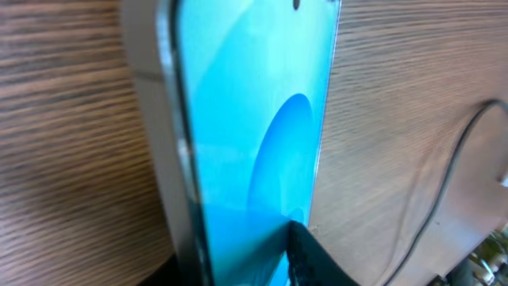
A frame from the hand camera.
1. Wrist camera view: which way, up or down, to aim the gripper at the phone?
Up.
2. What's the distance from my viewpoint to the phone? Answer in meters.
0.06 metres.
